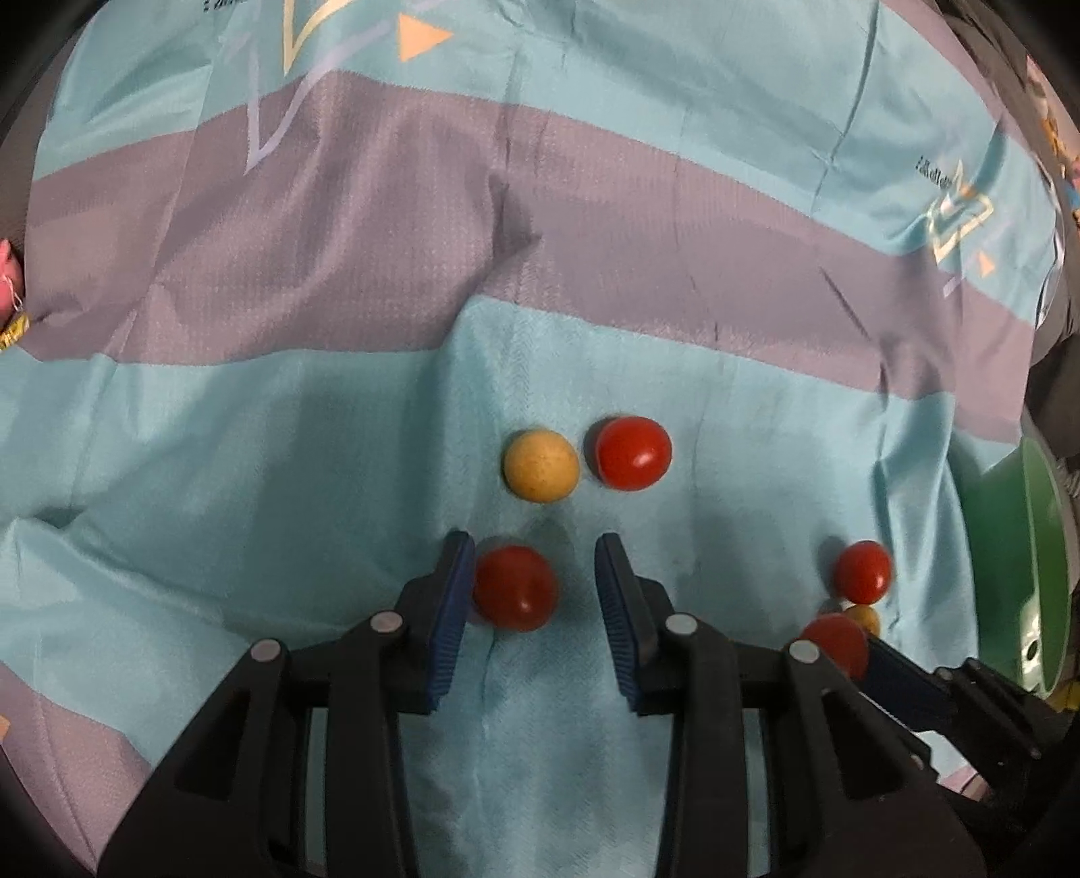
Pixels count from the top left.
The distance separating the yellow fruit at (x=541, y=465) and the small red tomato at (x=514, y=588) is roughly 41 mm.
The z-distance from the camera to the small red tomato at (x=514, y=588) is 120 mm.
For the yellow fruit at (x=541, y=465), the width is 27 mm.
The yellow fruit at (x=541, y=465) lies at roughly 138 mm from the camera.
